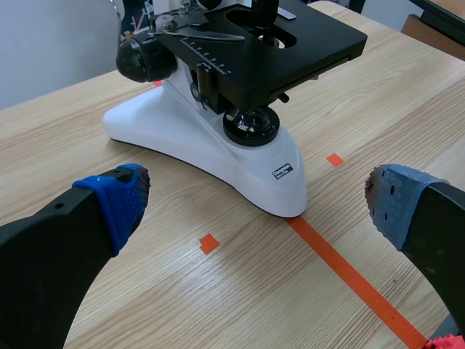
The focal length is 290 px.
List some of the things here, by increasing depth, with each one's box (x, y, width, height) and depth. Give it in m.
1. black and white microscope: [104, 0, 263, 217]; 0.207 m
2. orange tape strip: [286, 217, 141, 132]; 0.270 m
3. orange tape square: [200, 234, 20, 20]; 0.323 m
4. orange tape square: [326, 153, 18, 14]; 0.404 m

